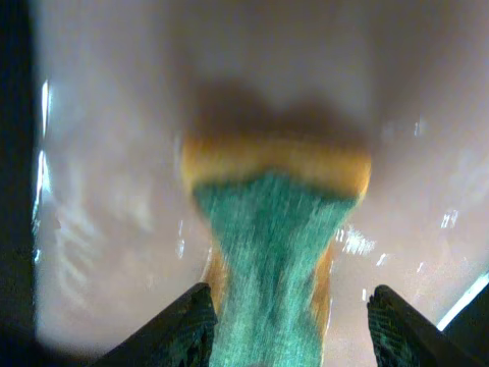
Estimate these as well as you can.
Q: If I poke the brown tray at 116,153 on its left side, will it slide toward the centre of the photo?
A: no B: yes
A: B
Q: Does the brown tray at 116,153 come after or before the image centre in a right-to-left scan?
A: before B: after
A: B
